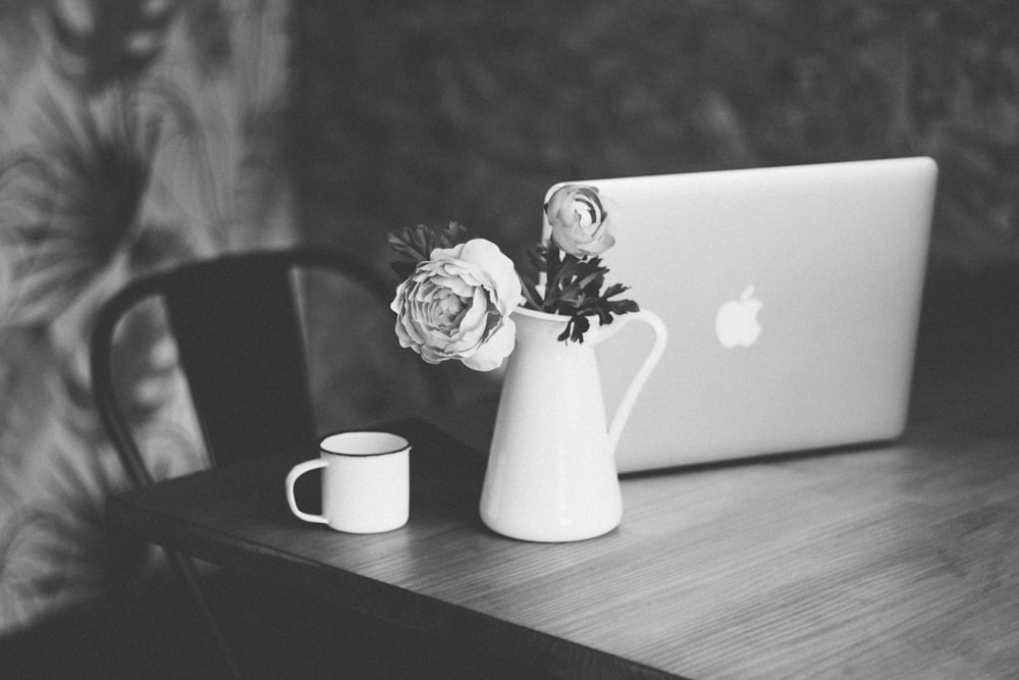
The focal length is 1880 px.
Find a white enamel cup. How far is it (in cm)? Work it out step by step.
Location: (359, 482)
Edges: (286, 495), (409, 473)
Size in pixels = sqrt((409 - 286)^2 + (495 - 473)^2) = 125 px
Real size: about 9.0 cm
Distance from the camera = focal length * real size / size in pixels = 1880 * 9.0 / 125 = 135.4 cm
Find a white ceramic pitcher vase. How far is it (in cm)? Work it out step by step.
Location: (558, 432)
Edges: (536, 540), (593, 320)
Size in pixels = sqrt((593 - 536)^2 + (540 - 320)^2) = 227 px
Real size: about 16.3 cm
Distance from the camera = focal length * real size / size in pixels = 1880 * 16.3 / 227 = 135.0 cm
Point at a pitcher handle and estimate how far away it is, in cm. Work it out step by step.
Location: (640, 371)
Edges: (613, 454), (647, 310)
Size in pixels = sqrt((647 - 613)^2 + (454 - 310)^2) = 148 px
Real size: about 10.9 cm
Distance from the camera = focal length * real size / size in pixels = 1880 * 10.9 / 148 = 138.5 cm
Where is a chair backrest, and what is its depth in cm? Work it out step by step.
Location: (229, 349)
Edges: (109, 434), (360, 259)
Size in pixels = sqrt((360 - 109)^2 + (434 - 259)^2) = 306 px
Real size: about 29.9 cm
Distance from the camera = focal length * real size / size in pixels = 1880 * 29.9 / 306 = 183.7 cm
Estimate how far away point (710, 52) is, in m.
2.163
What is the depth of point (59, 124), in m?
2.369
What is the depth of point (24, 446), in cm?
238.3
